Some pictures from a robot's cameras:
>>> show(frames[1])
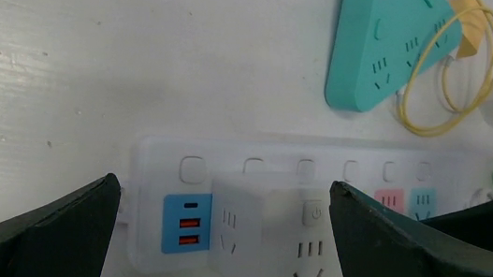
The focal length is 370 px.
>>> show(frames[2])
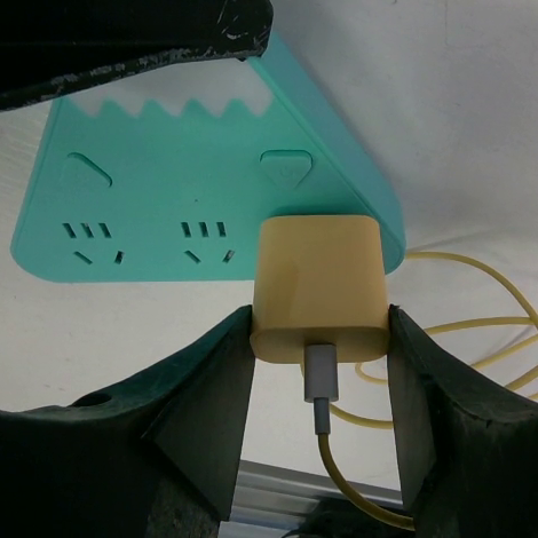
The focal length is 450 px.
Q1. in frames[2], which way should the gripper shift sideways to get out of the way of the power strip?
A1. right

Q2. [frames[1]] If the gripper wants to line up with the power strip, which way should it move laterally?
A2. right

